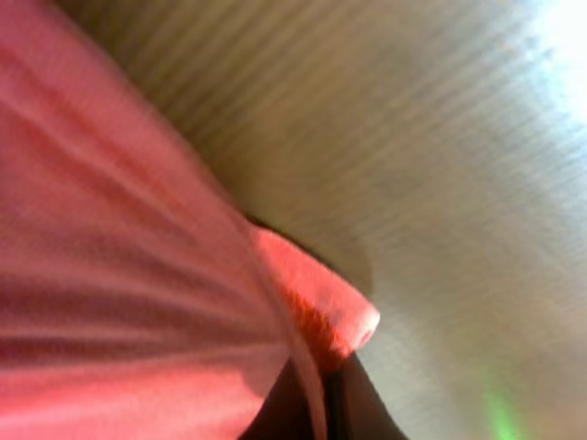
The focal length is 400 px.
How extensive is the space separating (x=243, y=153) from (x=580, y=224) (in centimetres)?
6.2

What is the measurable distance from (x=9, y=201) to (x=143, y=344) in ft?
0.138

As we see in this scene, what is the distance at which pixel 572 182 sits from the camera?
6.4 centimetres

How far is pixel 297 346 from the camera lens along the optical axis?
0.085 metres

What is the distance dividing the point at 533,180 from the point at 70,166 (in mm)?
77

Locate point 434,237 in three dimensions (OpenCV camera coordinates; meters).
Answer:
(0.027, 0.003, 0.073)

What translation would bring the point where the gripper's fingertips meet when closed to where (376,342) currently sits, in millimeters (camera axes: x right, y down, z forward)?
(13, -5, 1)

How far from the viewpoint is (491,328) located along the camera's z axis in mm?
90

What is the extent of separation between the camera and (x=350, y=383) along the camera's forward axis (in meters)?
0.070

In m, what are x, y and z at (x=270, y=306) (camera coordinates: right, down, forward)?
(-0.004, 0.018, 0.082)

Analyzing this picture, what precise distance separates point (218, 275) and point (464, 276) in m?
0.050

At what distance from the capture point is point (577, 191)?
6.5cm

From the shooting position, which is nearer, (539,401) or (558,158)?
(558,158)

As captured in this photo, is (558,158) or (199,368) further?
(199,368)

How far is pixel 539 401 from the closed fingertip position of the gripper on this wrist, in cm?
7.2

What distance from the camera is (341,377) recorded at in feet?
0.240

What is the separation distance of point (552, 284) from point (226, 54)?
0.254 ft

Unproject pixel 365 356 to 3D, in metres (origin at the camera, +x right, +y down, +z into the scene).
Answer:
(0.018, 0.035, 0.099)

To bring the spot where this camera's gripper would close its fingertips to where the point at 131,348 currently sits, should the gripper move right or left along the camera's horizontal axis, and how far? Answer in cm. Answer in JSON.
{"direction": "left", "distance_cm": 4.4}

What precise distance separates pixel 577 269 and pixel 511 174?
3.1 centimetres

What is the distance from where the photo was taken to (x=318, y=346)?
0.086m

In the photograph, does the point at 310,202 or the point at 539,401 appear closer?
the point at 310,202

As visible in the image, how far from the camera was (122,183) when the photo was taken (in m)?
0.068

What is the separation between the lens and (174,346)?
9.4cm

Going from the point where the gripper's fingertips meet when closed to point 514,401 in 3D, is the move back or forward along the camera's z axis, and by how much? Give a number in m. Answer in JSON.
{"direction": "forward", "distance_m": 0.019}
